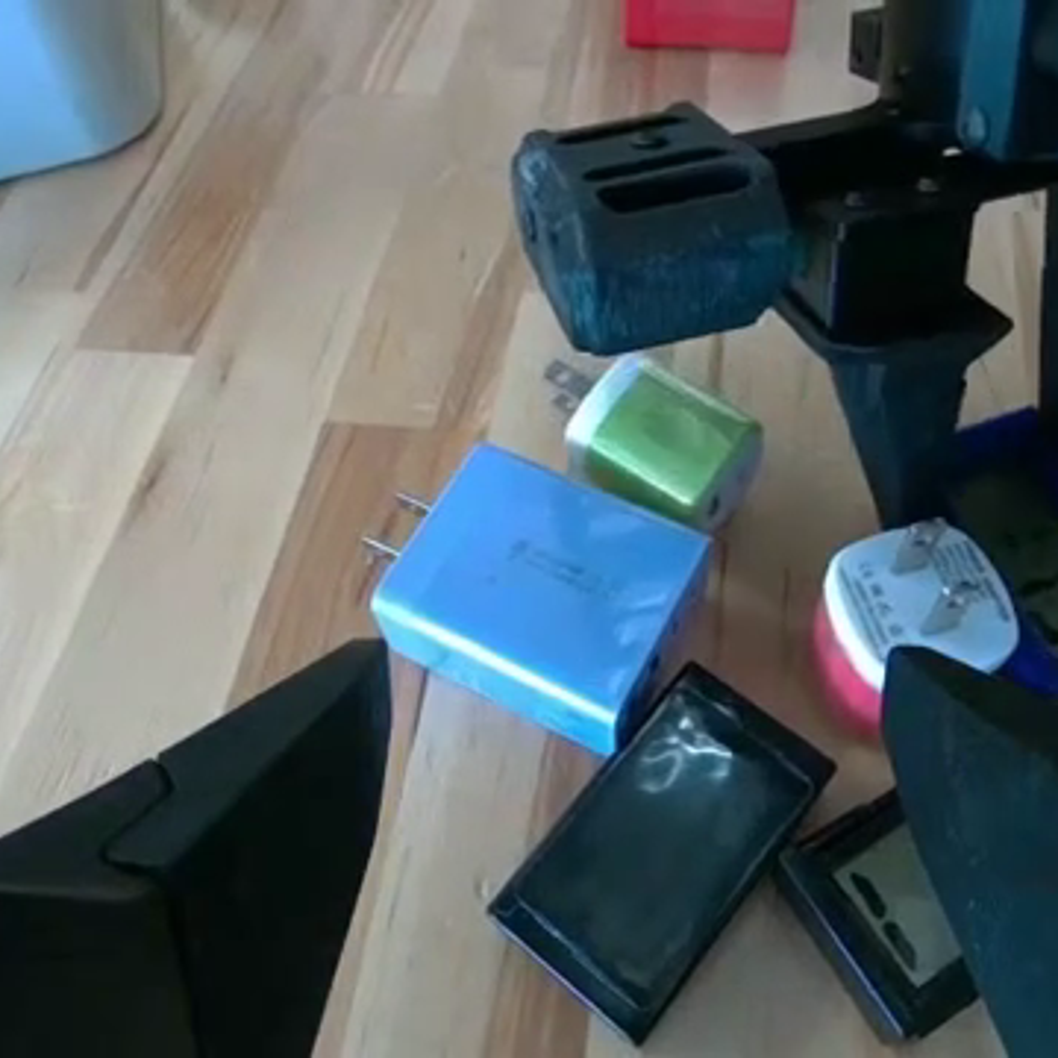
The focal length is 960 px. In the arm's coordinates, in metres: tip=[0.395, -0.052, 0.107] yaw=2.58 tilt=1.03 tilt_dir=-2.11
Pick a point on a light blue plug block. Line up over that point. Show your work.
Light blue plug block: pixel (548, 589)
Spot straight below the gripper: (624, 905)
Gap right in the image: about -0.013 m
Gap up in the image: about 0.056 m
Image right, in the arm's axes = (cos(yaw), sin(yaw)) = (cos(2.58), sin(2.58)) = (-0.846, 0.533)
Image up, in the arm's axes = (-sin(yaw), cos(yaw)) = (-0.533, -0.846)
Move = gap right * image right + gap up * image up = -0.013 * (-0.846, 0.533) + 0.056 * (-0.533, -0.846) = (-0.019, -0.054) m
New position = tip + move = (0.395, -0.052) + (-0.019, -0.054) = (0.376, -0.106) m
Distance to move = sqrt((-0.019)^2 + (-0.054)^2) = 0.057 m
Already lined up (within 0.02 m)? 0.057 >= 0.02, so no
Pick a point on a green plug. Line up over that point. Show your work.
Green plug: pixel (659, 442)
Spot straight below the gripper: (624, 905)
Gap right in the image: about 0.010 m
Gap up in the image: about 0.089 m
Image right, in the arm's axes = (cos(yaw), sin(yaw)) = (cos(2.58), sin(2.58)) = (-0.846, 0.533)
Image up, in the arm's axes = (-sin(yaw), cos(yaw)) = (-0.533, -0.846)
Move = gap right * image right + gap up * image up = 0.010 * (-0.846, 0.533) + 0.089 * (-0.533, -0.846) = (-0.056, -0.070) m
New position = tip + move = (0.395, -0.052) + (-0.056, -0.070) = (0.339, -0.122) m
Distance to move = sqrt((-0.056)^2 + (-0.070)^2) = 0.090 m
Already lined up (within 0.02 m)? 0.090 >= 0.02, so no
